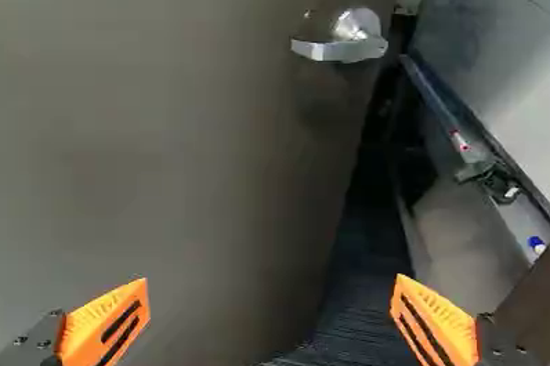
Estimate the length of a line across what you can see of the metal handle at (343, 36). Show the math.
Actual span ≈ 13.8 cm
Opposite edges: (291, 46), (381, 30)
Span in pixels = sqrt((381 - 291)^2 + (46 - 30)^2) = 91 px
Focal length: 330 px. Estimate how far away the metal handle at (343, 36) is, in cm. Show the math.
Depth = focal length * actual span / span in pixels = 330 * 13.8 / 91 = 50.0 cm
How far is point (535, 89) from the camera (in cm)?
75.7
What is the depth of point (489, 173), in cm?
78.8
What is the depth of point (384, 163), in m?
2.189
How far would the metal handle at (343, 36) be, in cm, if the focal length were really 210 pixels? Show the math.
Depth = focal length * actual span / span in pixels = 210 * 13.8 / 91 = 31.8 cm
